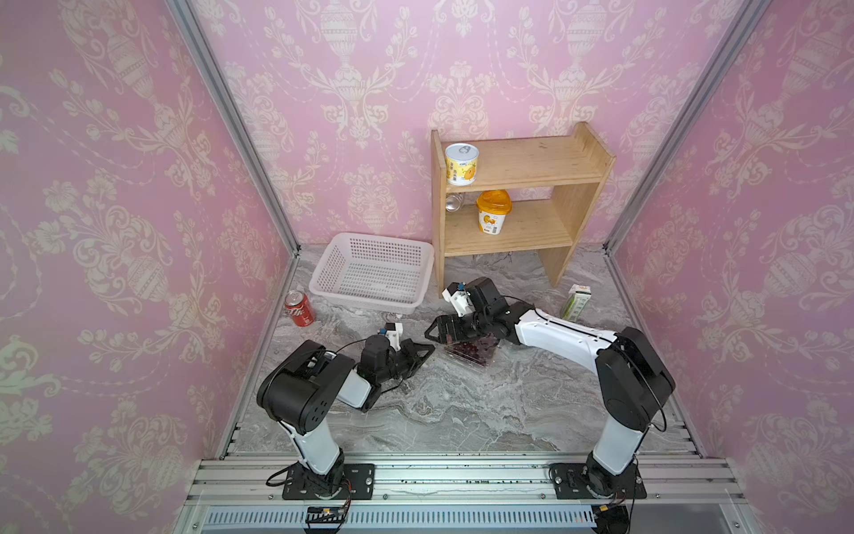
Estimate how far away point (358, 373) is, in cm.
76.3
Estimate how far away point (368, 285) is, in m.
1.109
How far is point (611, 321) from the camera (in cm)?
103.2
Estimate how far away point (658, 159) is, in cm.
96.1
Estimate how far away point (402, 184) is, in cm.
105.9
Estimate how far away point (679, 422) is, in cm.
85.9
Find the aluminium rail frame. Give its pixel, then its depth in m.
(511, 490), 0.745 m
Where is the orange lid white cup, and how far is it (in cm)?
(493, 206), 89.4 cm
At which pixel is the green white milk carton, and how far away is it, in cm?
(579, 295), 92.6 cm
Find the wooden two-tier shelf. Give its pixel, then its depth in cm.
(505, 196), 91.0 cm
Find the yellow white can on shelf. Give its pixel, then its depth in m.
(461, 167), 0.724 m
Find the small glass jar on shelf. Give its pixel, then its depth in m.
(453, 200), 0.964 m
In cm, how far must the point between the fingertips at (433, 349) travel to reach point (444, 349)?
5.0
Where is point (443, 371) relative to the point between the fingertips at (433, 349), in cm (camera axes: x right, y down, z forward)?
2.7, 6.6, 1.7
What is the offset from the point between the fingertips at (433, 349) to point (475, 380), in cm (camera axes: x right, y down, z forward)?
11.6, 8.6, 0.0
